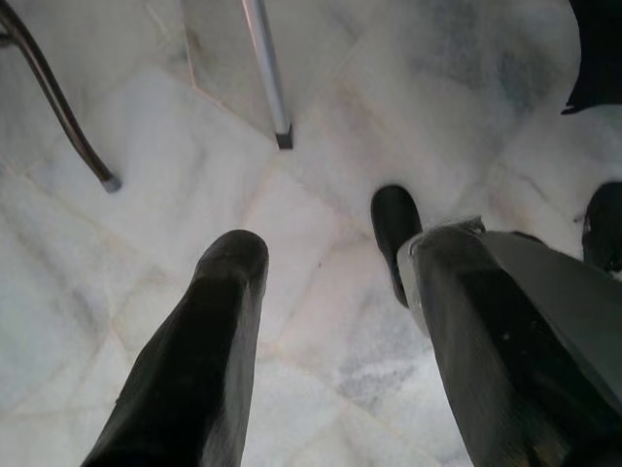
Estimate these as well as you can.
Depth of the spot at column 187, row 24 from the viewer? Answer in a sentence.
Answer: The distance from the camera to the spot at column 187, row 24 is 59.4 centimetres.
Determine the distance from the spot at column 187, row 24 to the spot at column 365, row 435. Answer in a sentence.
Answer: distance from the spot at column 187, row 24 to the spot at column 365, row 435 is roughly 72.5 centimetres
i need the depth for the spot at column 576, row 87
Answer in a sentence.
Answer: In camera coordinates, the spot at column 576, row 87 has a depth of 55.7 centimetres.
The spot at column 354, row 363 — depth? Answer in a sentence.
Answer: From where the picture was taken, the spot at column 354, row 363 is about 63.9 centimetres away.
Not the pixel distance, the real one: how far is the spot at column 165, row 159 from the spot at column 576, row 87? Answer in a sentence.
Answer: The direct distance between the spot at column 165, row 159 and the spot at column 576, row 87 works out to 63.0 centimetres.
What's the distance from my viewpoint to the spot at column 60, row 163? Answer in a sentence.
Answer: The range from the camera to the spot at column 60, row 163 is 64.6 centimetres.
